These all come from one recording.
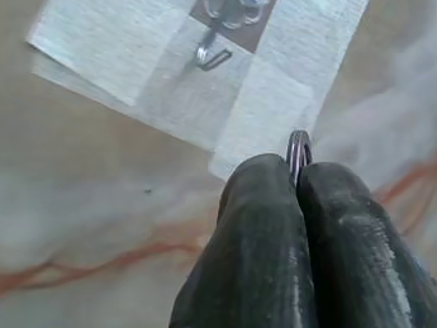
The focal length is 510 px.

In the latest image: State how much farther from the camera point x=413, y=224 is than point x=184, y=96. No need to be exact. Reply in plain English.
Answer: Around 81 mm, I think.
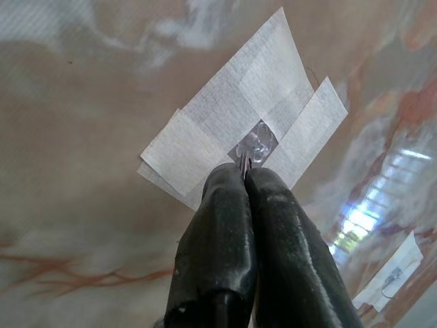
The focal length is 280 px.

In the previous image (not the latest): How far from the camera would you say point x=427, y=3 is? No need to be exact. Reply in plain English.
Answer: Approximately 185 mm.
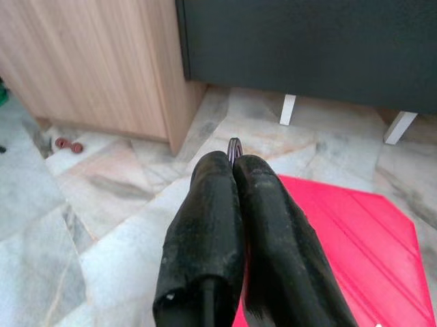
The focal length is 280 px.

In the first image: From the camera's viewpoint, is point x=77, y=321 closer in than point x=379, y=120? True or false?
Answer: True.
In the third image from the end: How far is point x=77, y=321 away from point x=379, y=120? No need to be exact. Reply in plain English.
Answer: Close to 133 mm.
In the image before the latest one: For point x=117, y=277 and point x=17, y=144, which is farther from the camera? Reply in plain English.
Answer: Probably point x=117, y=277.
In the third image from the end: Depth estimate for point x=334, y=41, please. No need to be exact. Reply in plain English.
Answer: I'd estimate 173 mm.
